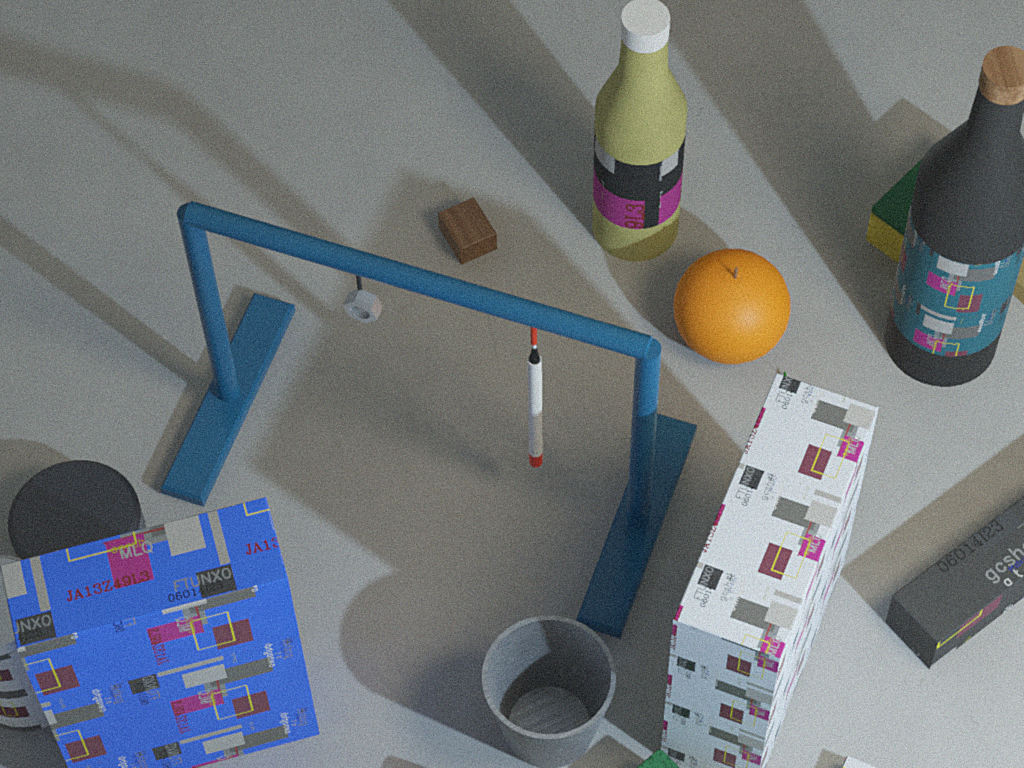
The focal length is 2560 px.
As the crow flies, the can located at x=72, y=508 to the box located at x=165, y=643 is 24 cm.
The vector from the bottle located at x=963, y=237 to the point at x=609, y=203 has a length of 26 cm.
From the viewpoint of this photo, the block located at x=467, y=230 is 176 cm away.
The distance between the camera and the point at x=798, y=282 comes out to 176 cm.
